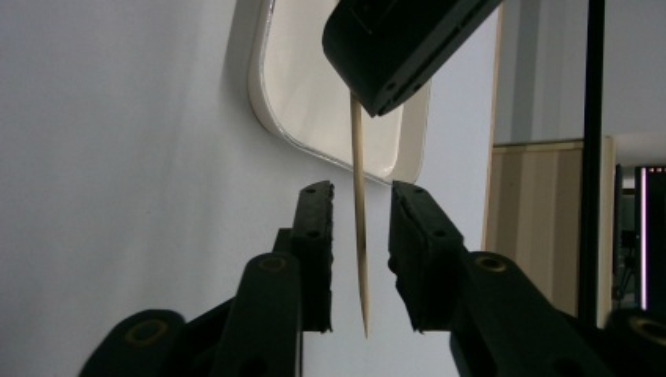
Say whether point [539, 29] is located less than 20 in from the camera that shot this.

No.

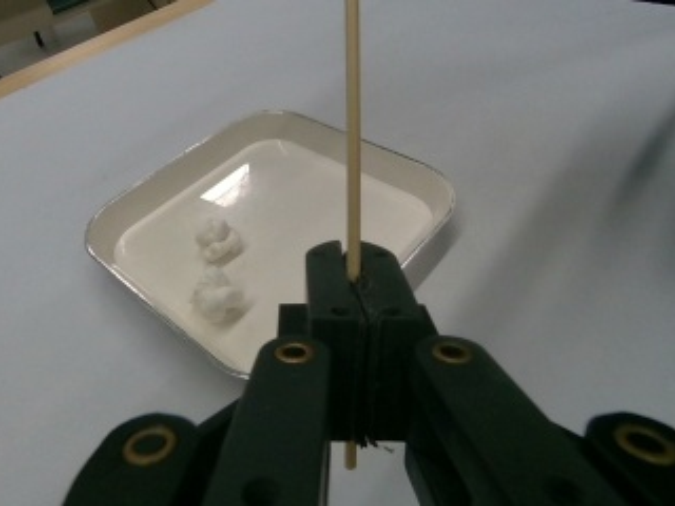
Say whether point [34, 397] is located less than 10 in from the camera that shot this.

Yes.

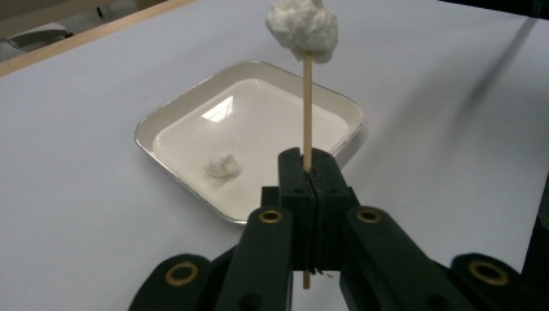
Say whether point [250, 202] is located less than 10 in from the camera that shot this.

Yes.

